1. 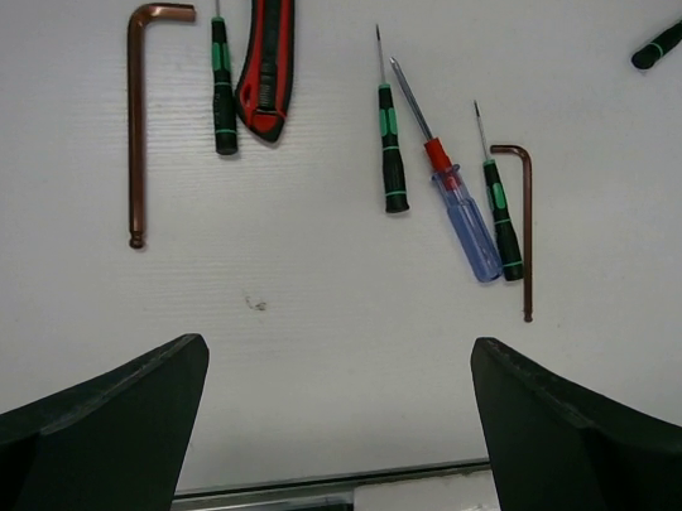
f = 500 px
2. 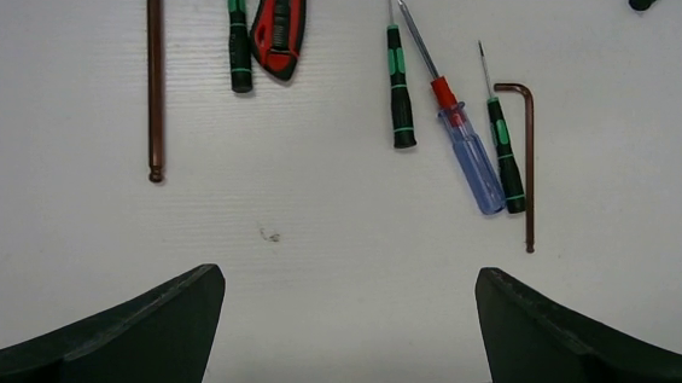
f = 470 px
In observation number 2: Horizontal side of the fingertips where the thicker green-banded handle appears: right
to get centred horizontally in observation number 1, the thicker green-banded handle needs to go left.
